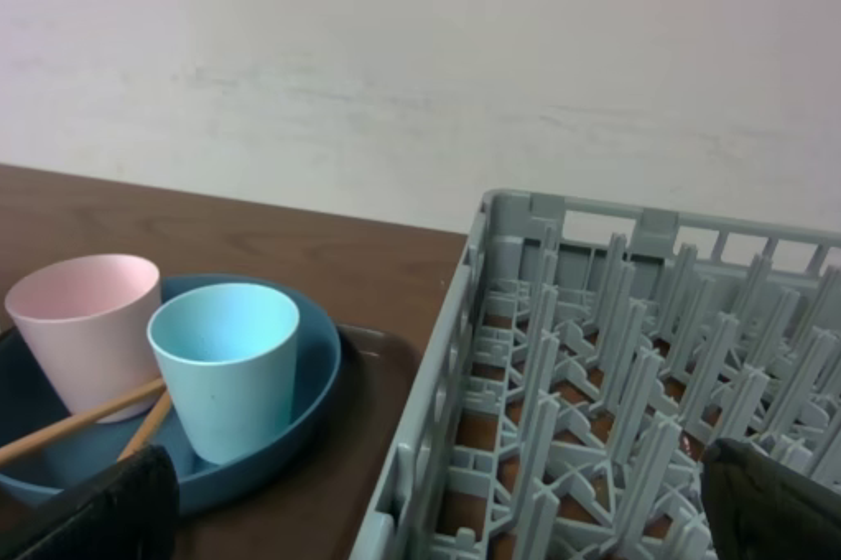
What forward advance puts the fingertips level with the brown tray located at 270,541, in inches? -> 4.8 inches
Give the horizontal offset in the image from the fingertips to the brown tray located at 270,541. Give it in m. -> left: 0.080 metres
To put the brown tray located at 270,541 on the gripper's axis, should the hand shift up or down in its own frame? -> down
